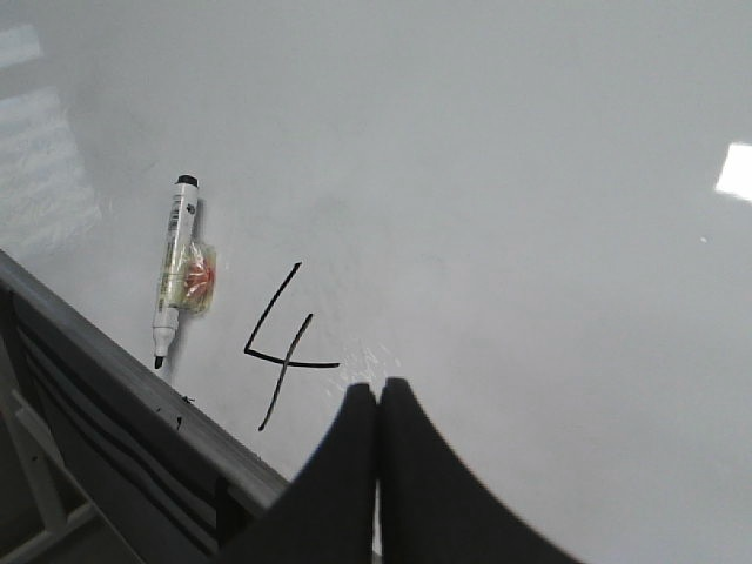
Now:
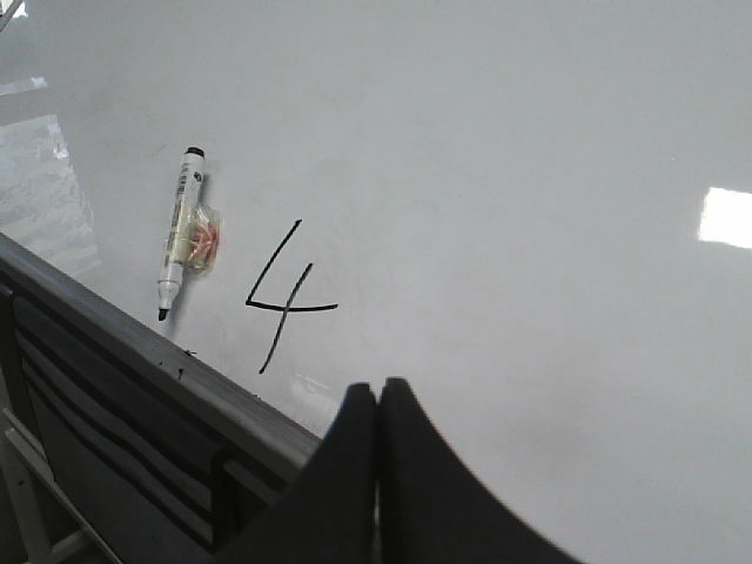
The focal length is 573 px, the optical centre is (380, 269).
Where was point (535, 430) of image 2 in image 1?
[544, 526]
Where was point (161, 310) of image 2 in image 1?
[157, 358]
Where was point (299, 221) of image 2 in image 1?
[298, 264]
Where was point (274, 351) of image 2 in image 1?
[274, 408]
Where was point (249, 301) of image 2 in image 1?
[247, 349]
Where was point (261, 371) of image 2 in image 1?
[260, 429]
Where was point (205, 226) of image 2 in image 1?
[199, 264]
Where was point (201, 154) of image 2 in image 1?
[194, 183]
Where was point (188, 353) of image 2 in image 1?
[186, 399]
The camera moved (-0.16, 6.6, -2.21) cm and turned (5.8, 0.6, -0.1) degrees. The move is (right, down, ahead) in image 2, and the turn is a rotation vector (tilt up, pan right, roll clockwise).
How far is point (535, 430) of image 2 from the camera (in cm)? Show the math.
Same point in image 1: (544, 526)
Lens distortion: small
Without the rotation = (544, 526) rotated by (-5.8, -0.6, 0.1) degrees = (546, 599)
Disparity in y = 599 - 430 = 169 px
Pixels from centre = 599 - 269 = 330 px
Depth = (focal length * move down - pixels from centre * move ahead) / disparity = (573 * 6.6 - 330 * (-2.21)) / 169 = (3781.8 - (-729.3)) / 169 = 4511.1 / 169 = 26.7 cm
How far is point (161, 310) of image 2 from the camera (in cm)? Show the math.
Same point in image 1: (157, 358)
Lens distortion: small
Without the rotation = (157, 358) rotated by (-5.8, -0.6, 0.1) degrees = (145, 419)
Disparity in y = 419 - 310 = 109 px
Pixels from centre = 419 - 269 = 150 px
Depth = (focal length * move down - pixels from centre * move ahead) / disparity = (573 * 6.6 - 150 * (-2.21)) / 109 = (3781.8 - (-331.5)) / 109 = 4113.3 / 109 = 37.7 cm
